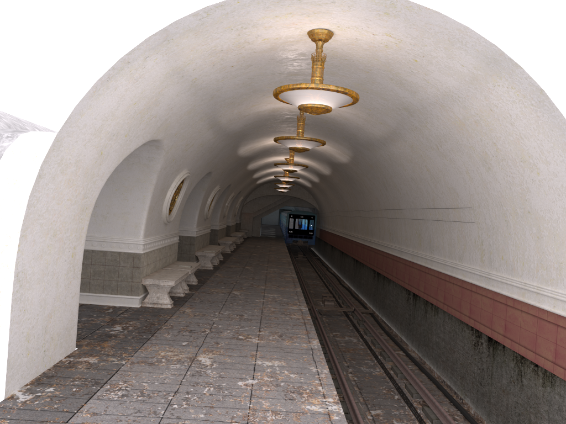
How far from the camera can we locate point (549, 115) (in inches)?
187

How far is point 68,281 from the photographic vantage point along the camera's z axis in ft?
18.8

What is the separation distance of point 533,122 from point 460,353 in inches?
187

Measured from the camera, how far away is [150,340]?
675cm

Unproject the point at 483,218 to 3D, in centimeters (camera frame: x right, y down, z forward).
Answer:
(300, 10, 734)

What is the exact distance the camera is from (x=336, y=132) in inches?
458

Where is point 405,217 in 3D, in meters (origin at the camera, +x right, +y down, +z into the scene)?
(2.93, 0.14, 11.73)

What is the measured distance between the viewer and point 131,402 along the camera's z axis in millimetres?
4618

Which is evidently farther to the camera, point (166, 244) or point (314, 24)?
point (166, 244)

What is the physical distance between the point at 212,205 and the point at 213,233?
4.09 metres

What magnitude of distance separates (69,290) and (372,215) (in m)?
11.3

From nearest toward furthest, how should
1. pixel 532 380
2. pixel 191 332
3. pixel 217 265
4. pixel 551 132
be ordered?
pixel 551 132, pixel 532 380, pixel 191 332, pixel 217 265

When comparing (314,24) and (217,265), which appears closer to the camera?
(314,24)

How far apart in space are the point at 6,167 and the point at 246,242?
22216 millimetres

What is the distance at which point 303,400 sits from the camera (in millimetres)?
4964

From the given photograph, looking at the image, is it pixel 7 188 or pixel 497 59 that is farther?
pixel 7 188

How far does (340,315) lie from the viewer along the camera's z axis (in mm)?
15057

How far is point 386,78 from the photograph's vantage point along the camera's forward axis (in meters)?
6.79

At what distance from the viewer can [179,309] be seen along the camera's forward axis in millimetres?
8836

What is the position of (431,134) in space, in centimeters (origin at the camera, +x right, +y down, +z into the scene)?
(231, -121, 763)

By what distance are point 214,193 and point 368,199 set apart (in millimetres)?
4998

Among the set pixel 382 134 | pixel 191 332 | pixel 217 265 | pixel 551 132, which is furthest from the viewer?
pixel 217 265

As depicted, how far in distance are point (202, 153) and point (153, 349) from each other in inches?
205
